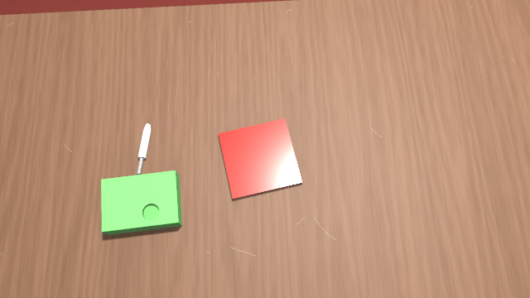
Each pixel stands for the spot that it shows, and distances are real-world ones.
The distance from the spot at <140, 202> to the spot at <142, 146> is 6.3cm.
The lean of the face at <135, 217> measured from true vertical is 90°.
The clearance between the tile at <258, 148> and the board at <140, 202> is 4.9cm.
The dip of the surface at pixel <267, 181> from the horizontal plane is 0°.
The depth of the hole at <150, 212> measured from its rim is 0.4cm.
